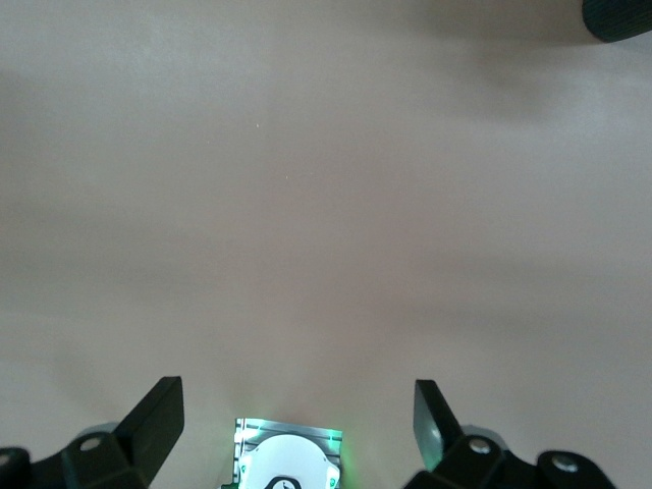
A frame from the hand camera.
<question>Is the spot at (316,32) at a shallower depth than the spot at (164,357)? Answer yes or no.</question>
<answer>yes</answer>
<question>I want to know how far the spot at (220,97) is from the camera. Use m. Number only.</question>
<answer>0.568</answer>
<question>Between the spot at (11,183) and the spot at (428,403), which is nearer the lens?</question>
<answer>spot at (428,403)</answer>
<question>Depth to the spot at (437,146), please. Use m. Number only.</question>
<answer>0.571</answer>
